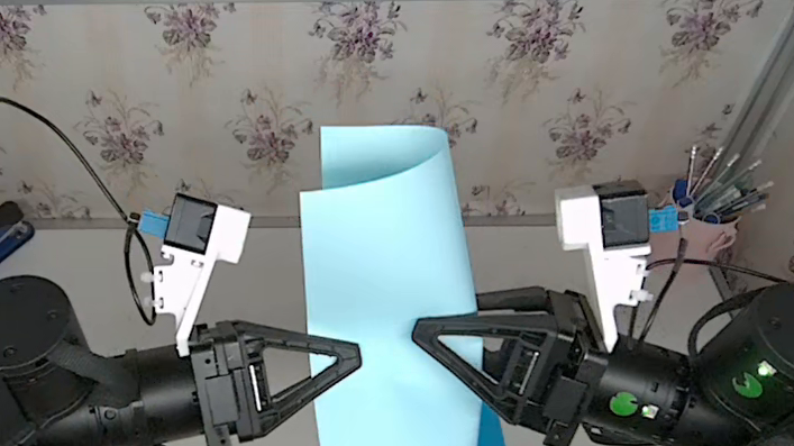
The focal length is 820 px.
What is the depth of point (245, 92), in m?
1.118
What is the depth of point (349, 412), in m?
0.503
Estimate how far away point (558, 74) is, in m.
1.100
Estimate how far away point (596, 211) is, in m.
0.446
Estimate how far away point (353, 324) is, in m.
0.503
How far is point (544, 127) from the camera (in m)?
1.165
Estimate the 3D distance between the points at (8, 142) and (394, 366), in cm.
83.3
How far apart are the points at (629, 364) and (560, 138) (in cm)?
78.6
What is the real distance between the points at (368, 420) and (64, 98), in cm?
78.7
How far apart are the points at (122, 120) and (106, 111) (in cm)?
2.6
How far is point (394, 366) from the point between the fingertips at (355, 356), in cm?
2.5
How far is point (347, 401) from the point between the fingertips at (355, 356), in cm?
2.8
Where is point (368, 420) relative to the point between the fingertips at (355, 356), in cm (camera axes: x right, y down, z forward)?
0.8, 3.9, 0.0
